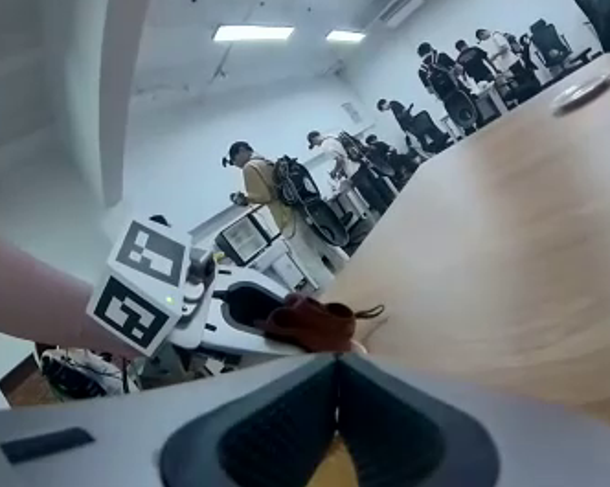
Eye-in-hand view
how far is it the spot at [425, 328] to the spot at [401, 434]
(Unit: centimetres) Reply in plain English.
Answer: A string stretched from the spot at [425, 328] to the spot at [401, 434] would measure 19.8 centimetres.
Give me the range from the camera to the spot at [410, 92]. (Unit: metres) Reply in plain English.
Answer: The z-distance from the camera to the spot at [410, 92] is 4.547 metres.
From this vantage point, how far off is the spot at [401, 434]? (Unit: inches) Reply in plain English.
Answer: Along the camera's viewing axis, the spot at [401, 434] is 3.0 inches out.
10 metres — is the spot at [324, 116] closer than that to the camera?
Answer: yes
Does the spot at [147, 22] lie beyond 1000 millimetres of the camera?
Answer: yes
